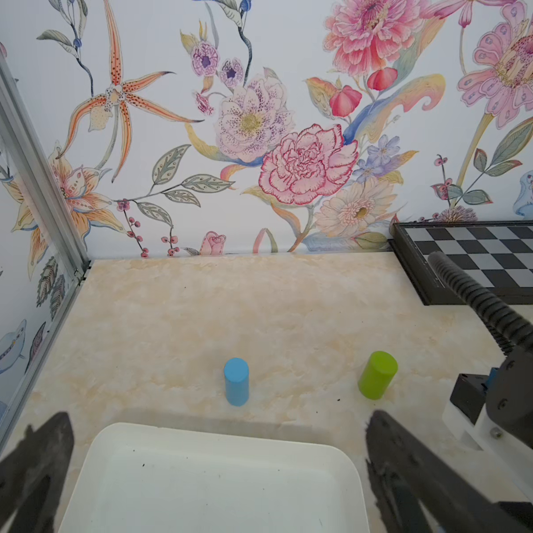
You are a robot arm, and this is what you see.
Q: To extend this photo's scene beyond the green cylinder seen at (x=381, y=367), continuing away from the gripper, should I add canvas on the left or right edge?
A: Right.
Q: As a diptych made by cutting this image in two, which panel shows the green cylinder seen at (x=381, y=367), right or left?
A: Right.
